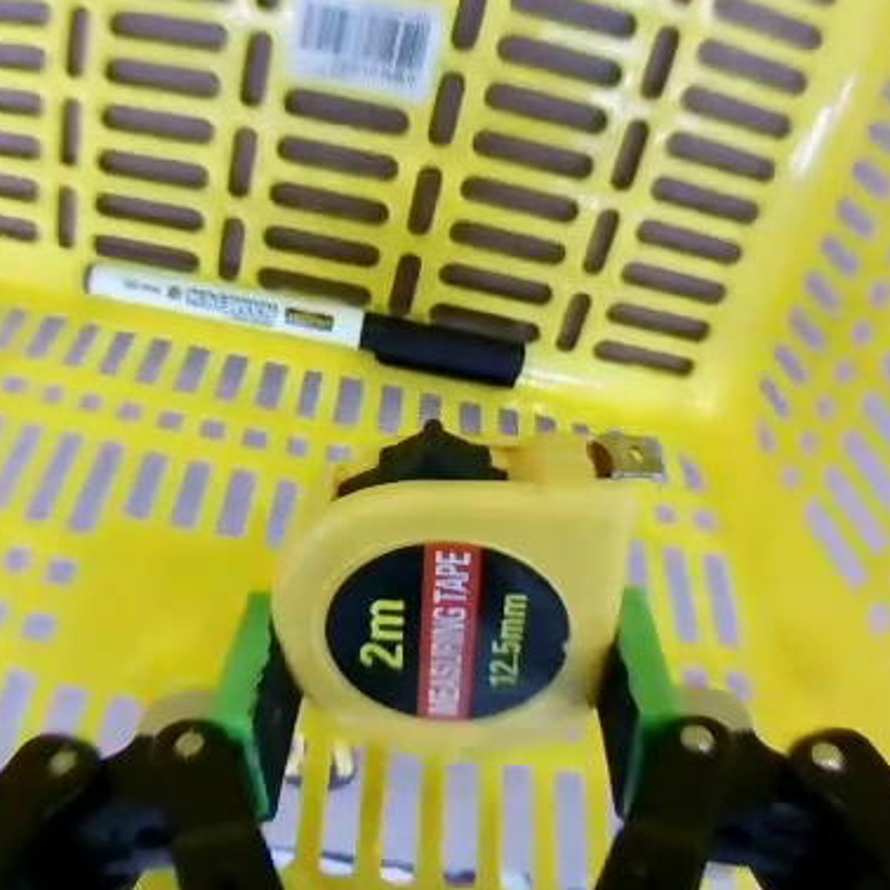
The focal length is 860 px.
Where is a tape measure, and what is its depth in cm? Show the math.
Location: (448, 587)
Opposite edges: (280, 573), (620, 599)
Apparent size = √((620 − 280)² + (599 − 573)²) = 341 px
True size ≈ 4.9 cm
Distance = focal length × true size / apparent size = 860 × 4.9 / 341 = 12.4 cm
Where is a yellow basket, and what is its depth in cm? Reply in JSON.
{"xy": [794, 125], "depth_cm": 22.7}
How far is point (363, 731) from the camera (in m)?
0.128
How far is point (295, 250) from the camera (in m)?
0.251
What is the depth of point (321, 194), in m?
0.242
